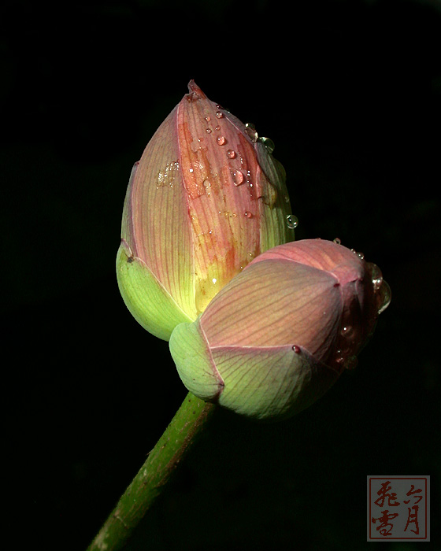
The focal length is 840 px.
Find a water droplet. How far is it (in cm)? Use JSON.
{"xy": [384, 296], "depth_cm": 31.2}
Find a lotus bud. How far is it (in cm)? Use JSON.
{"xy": [197, 213], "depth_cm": 31.3}
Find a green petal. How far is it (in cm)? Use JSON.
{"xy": [269, 380], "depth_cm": 29.2}
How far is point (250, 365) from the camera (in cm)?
29.1
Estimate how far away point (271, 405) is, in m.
0.300
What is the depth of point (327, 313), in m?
0.281
